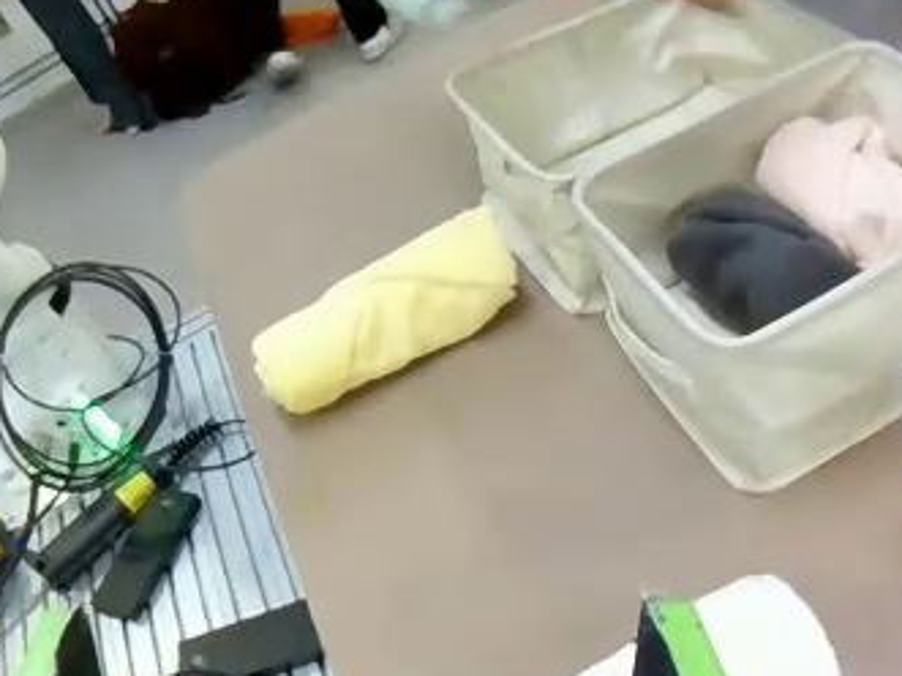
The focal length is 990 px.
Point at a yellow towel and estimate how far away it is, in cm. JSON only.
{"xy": [445, 284], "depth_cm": 77.5}
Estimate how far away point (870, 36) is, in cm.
236.1
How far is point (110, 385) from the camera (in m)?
1.09
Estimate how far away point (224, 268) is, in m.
1.04
